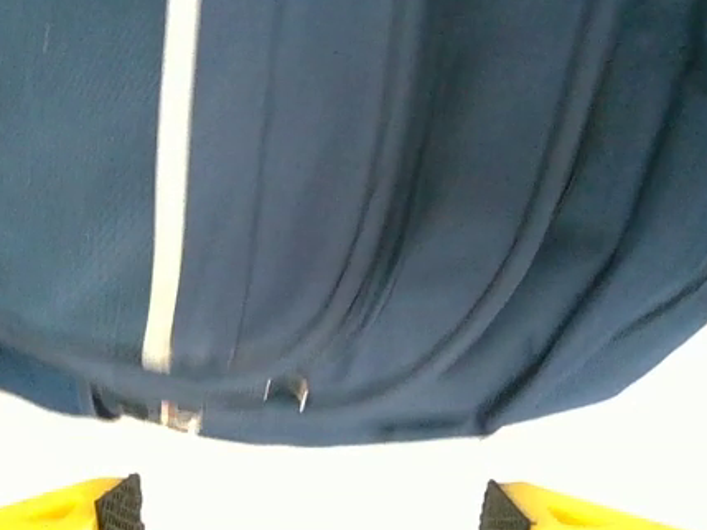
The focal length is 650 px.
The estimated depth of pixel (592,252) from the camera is 6.8 in.
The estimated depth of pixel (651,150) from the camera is 6.7 in.
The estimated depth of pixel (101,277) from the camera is 7.0 in.
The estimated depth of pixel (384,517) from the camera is 10.4 in.
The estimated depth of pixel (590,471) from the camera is 9.4 in.
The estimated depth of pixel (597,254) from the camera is 6.9 in.
